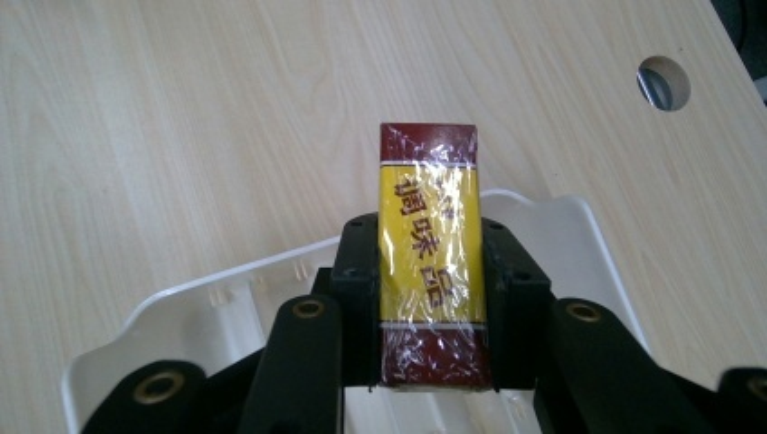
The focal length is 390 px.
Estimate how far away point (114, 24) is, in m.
0.265
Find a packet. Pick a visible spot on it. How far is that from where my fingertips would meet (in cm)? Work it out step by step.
Where the fingertips would meet: pixel (414, 239), depth ≈ 11.2 cm
Packet: pixel (435, 357), depth ≈ 7.9 cm
Forward = object depth - fingertip depth = 7.9 - 11.2 = -3.3 cm
Right of the fingertips ≈ 0.2 cm
Down from the fingertips ≈ 2.2 cm
Total distance = √(forward² + right² + down²) = √((-3.3)² + 0.2² + 2.2²) = 4.0 cm
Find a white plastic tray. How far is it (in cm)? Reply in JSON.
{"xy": [201, 322], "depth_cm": 23.4}
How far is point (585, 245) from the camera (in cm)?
19.6
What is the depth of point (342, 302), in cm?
7.4
